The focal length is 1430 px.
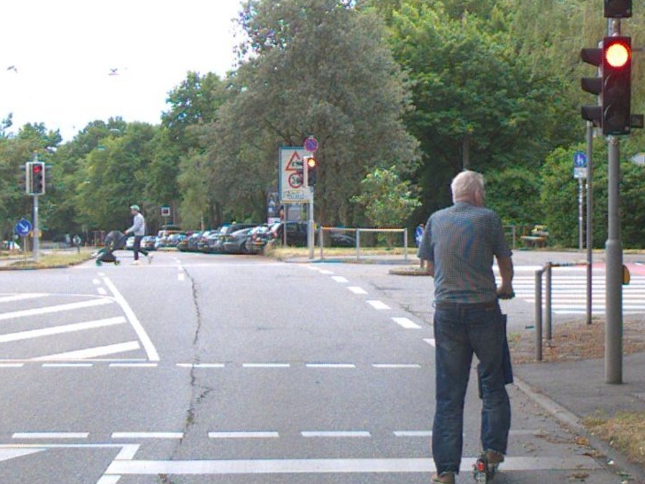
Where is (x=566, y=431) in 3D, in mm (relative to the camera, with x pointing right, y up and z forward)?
(1858, -1370, 10799)

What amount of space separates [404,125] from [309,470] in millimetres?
45711

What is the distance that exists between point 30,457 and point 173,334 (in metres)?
9.30

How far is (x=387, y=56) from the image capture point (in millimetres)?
52760

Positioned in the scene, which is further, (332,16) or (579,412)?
(332,16)

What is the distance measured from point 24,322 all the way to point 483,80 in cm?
4424

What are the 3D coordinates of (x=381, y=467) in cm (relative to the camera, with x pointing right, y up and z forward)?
(38, -140, 928)

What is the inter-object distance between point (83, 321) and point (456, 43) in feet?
142

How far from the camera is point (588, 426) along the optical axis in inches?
413

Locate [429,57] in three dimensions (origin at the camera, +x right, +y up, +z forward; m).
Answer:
(4.69, 7.69, 62.30)

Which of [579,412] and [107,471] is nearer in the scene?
[107,471]

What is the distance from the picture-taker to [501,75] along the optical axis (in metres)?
62.9

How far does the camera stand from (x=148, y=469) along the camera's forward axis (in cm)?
910

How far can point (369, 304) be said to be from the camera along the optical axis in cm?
2385

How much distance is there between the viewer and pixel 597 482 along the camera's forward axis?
344 inches

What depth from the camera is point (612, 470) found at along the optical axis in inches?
359

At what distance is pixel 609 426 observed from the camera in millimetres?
10175

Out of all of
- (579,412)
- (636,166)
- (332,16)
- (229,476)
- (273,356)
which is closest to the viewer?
(229,476)

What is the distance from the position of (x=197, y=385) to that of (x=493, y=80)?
50.0 meters

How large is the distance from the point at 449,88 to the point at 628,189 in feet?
59.6

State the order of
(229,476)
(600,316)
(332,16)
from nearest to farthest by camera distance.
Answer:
(229,476), (600,316), (332,16)

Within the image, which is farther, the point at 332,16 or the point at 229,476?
the point at 332,16

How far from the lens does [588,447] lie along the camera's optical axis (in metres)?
10.0
